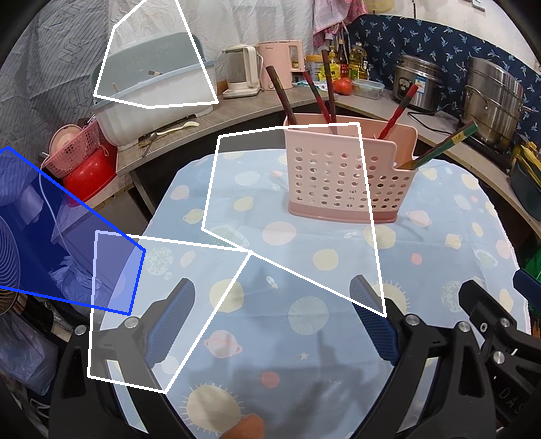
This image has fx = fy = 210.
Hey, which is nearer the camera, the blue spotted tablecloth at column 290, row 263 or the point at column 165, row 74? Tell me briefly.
It's the blue spotted tablecloth at column 290, row 263.

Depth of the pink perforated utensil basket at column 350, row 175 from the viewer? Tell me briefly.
Depth: 9.8 inches.

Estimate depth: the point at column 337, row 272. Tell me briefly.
About 10.1 inches from the camera.

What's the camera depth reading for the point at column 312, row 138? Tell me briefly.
Around 8.8 inches.

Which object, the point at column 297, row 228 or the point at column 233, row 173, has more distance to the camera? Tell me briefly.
It's the point at column 233, row 173.

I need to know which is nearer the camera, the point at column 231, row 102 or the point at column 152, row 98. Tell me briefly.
The point at column 152, row 98 is closer to the camera.

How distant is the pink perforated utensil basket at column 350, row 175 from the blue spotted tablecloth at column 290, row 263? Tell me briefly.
Straight line: 5.5 inches.

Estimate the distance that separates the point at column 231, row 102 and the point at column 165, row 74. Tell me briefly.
11.7 inches or so.

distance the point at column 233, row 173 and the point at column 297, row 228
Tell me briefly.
Around 7.2 inches, point to point.

